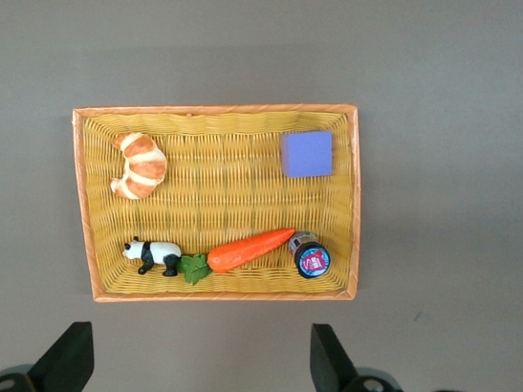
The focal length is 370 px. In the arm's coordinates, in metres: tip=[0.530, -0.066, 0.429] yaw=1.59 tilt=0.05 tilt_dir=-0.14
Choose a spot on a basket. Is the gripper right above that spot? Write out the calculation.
Basket: pixel (225, 192)
Spot straight below the gripper: (220, 208)
Offset right in the image ≈ 0.007 m
Offset up in the image ≈ 0.026 m
Image right, in the arm's axes = (cos(yaw), sin(yaw)) = (cos(1.59), sin(1.59)) = (-0.019, 1.000)
Image up, in the arm's axes = (-sin(yaw), cos(yaw)) = (-1.000, -0.019)
Move = offset right × image right + offset up × image up = 0.007 × (-0.019, 1.000) + 0.026 × (-1.000, -0.019) = (-0.026, 0.007) m
Goal = tip + move = (0.530, -0.066) + (-0.026, 0.007) = (0.504, -0.059) m
Distance to move = √((-0.026)² + 0.007²) = 0.027 m
Lined up (within 0.02 m)? 0.027 ≥ 0.02, so no
